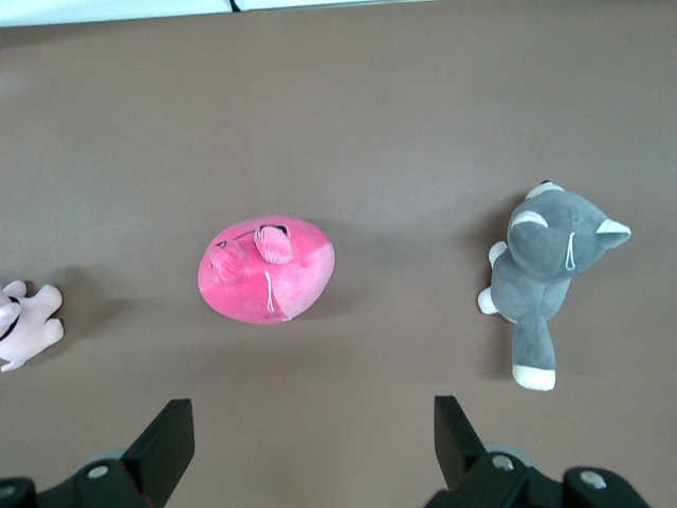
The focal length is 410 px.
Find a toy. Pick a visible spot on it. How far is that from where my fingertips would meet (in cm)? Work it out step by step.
Where the fingertips would meet: at (314, 404), depth: about 16.4 cm
Toy: at (267, 267), depth: about 49.0 cm
Forward = object depth - fingertip depth = 49.0 - 16.4 = 32.6 cm
Right of the fingertips: about -7.8 cm
Down from the fingertips: about -4.6 cm
Distance = sqrt(forward^2 + right^2 + down^2) = sqrt(32.6^2 + (-7.8)^2 + (-4.6)^2) = 33.8 cm
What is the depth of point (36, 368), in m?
0.68
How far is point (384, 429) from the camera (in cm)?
65.2
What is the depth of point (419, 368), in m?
0.64
